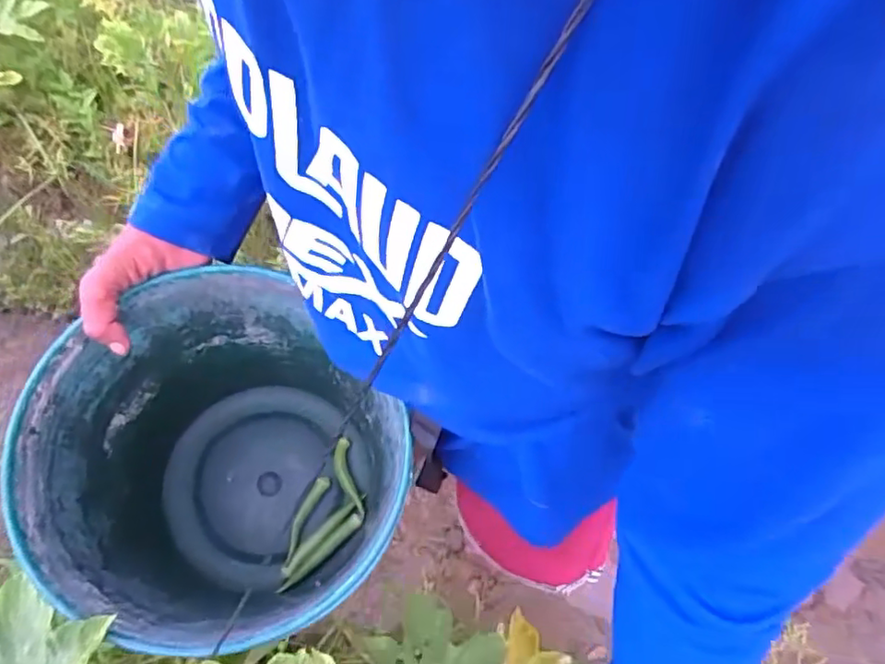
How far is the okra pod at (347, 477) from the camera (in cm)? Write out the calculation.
Edge pixels: (341, 437), (361, 518)
Physical size ≈ 10.4 cm
Size in the image = √((361 - 341)² + (518 - 437)²) = 83 px
Focal length ≈ 610 px
Depth = focal length · physical size / size in the image = 610 · 10.4 / 83 = 76.4 cm
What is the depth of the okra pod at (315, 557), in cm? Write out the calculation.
Edge pixels: (277, 590), (359, 514)
Physical size ≈ 13.1 cm
Size in the image = √((359 - 277)² + (590 - 514)²) = 112 px
Depth = focal length · physical size / size in the image = 610 · 13.1 / 112 = 71.3 cm
